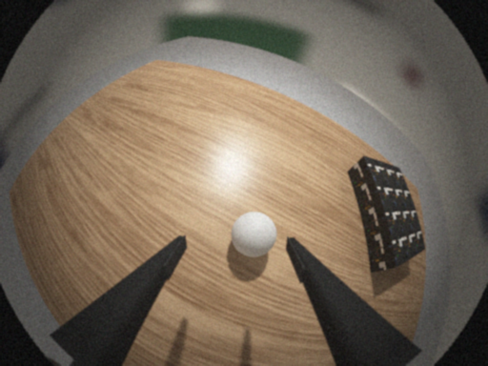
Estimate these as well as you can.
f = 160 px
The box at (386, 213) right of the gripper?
yes

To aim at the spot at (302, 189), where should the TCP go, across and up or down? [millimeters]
112 right, 1 up

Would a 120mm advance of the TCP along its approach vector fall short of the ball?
no

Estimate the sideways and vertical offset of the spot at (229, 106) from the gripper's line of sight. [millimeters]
29 left, 181 up

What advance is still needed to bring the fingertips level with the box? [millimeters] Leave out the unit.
98

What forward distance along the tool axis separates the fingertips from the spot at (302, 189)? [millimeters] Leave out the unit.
175

